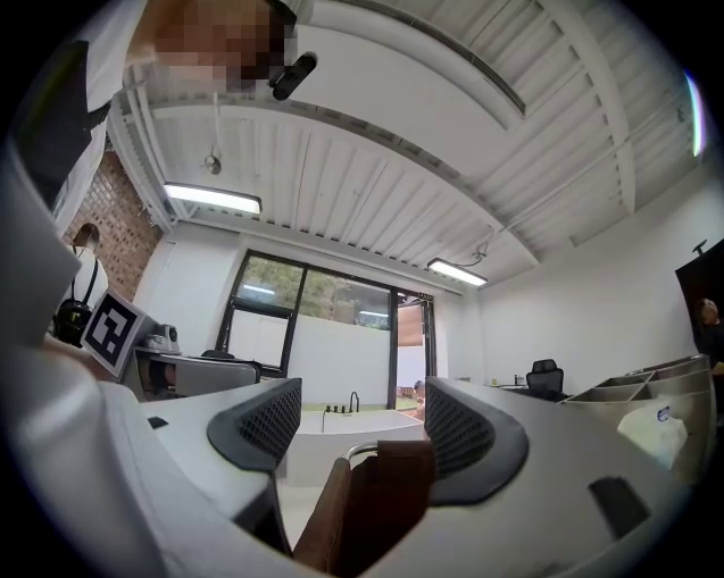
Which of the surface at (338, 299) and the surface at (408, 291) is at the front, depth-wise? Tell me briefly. It looks like the surface at (338, 299) is nearer.
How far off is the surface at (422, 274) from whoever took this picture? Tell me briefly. Roughly 3.2 metres from the viewpoint.
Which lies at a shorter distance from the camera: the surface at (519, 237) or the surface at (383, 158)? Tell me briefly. That would be the surface at (383, 158).
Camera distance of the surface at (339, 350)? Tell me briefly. Looks like 2.6 metres.
